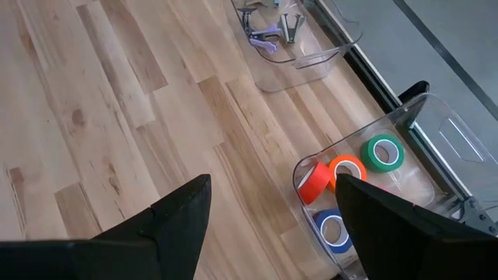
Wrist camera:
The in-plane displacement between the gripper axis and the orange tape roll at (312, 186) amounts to seven centimetres to the right and twelve centimetres down.
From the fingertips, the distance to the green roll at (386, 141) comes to thirty-seven centimetres.
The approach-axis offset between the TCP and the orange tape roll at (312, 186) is twenty centimetres.
